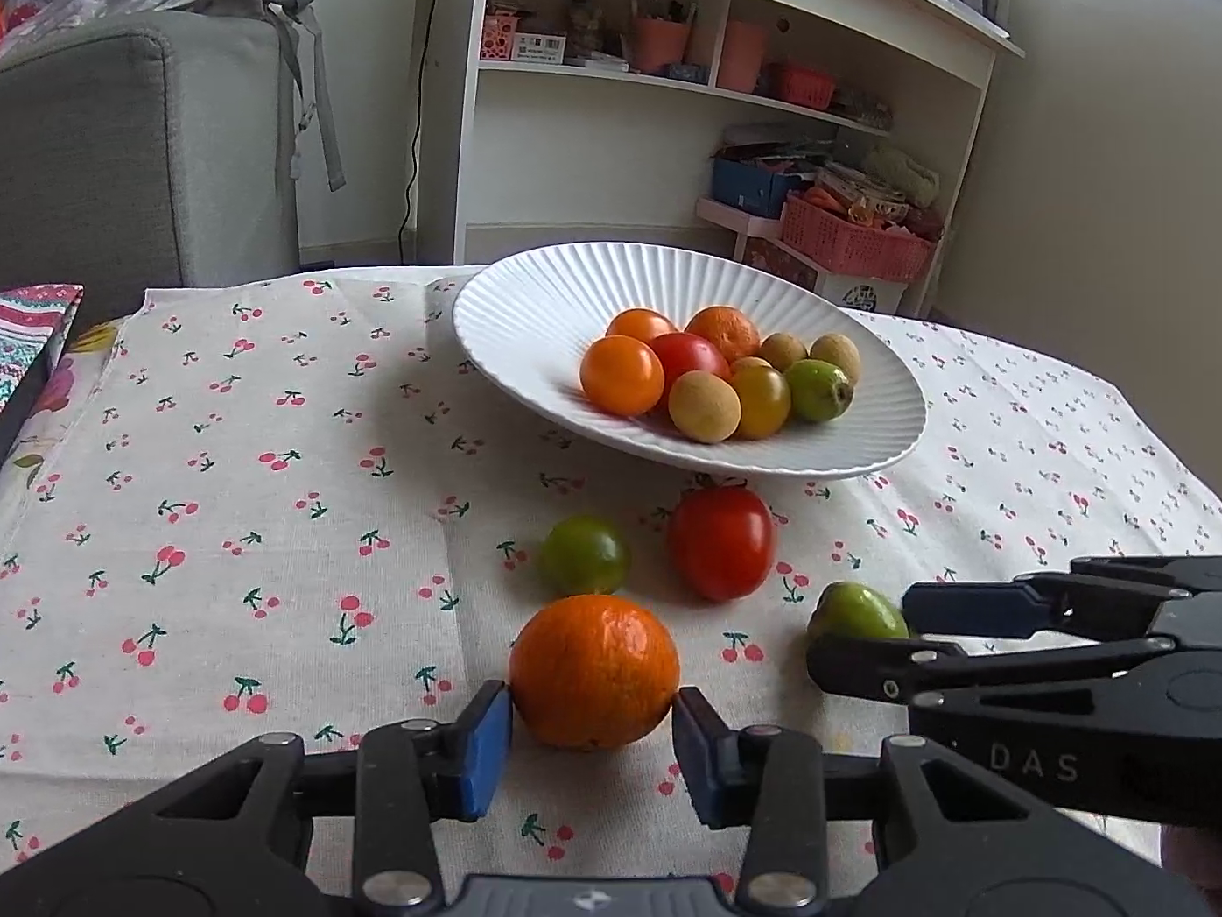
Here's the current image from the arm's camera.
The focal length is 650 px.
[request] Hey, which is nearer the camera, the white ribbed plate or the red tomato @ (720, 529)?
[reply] the red tomato
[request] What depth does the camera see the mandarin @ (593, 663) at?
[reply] 5.5 inches
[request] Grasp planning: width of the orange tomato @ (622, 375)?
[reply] 1.2 inches
